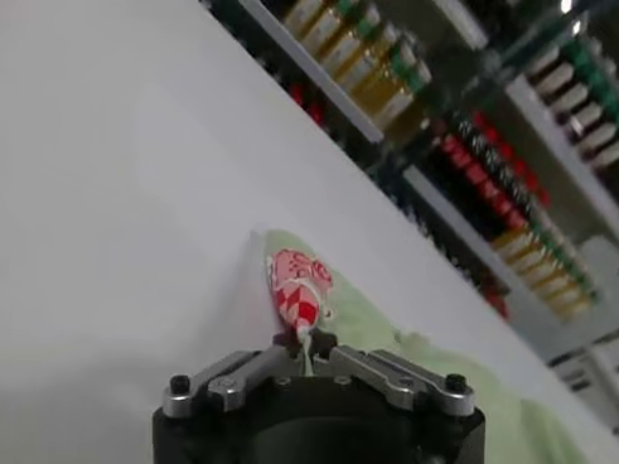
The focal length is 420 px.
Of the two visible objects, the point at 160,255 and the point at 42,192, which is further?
the point at 160,255

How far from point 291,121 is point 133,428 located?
381 millimetres

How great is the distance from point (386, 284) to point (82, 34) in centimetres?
31.9

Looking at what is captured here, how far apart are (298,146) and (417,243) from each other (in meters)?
0.220

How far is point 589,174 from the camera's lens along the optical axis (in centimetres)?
129.3

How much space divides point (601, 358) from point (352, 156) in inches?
40.59

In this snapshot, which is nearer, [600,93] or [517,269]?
[600,93]

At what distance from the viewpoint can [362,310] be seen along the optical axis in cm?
32.7

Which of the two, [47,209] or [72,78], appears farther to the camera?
[72,78]

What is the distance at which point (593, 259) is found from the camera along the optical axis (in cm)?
173.8

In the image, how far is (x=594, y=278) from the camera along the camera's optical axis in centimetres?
149.3

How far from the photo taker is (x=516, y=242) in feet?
4.688

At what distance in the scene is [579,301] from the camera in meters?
1.521

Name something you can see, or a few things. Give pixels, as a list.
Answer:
- graphic (300, 284)

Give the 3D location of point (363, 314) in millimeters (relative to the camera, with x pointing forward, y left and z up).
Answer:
(322, -41, -63)

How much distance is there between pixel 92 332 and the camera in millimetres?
157

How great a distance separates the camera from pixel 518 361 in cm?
59.5

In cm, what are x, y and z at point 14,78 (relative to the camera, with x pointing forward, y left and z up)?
(20.0, 15.0, 7.8)
